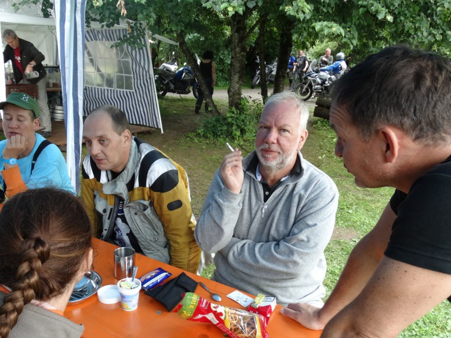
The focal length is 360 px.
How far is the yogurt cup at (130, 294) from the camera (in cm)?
161.3
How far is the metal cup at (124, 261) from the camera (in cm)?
187.7
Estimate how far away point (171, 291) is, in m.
1.717
